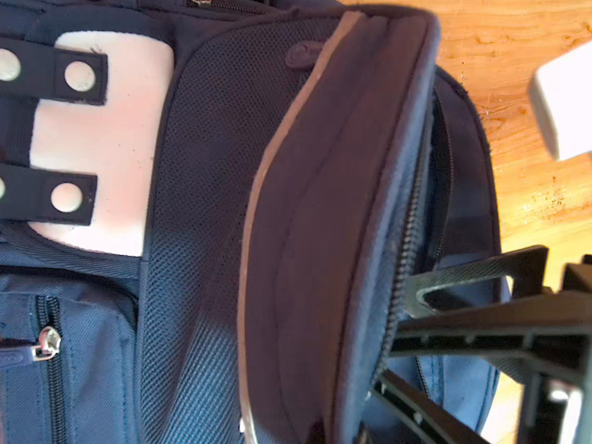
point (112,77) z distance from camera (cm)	20.7
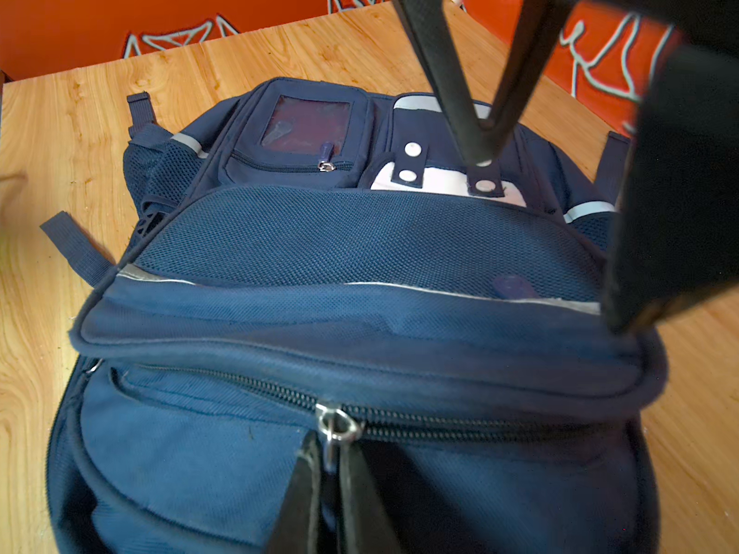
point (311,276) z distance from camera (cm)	14.2
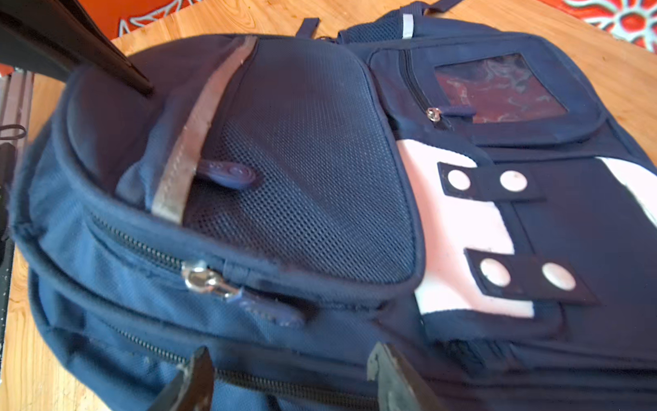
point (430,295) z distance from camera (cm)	14.6
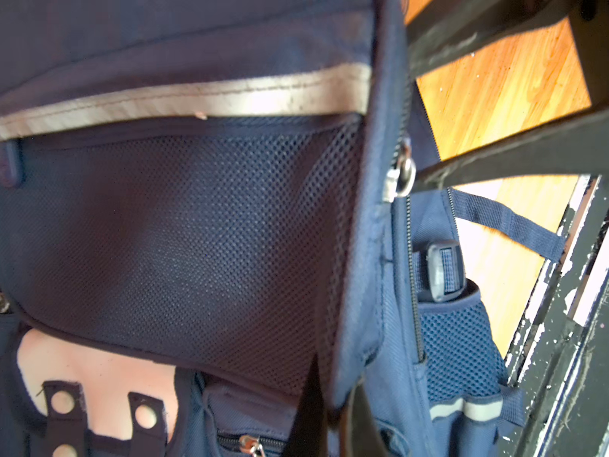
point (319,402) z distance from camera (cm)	7.1
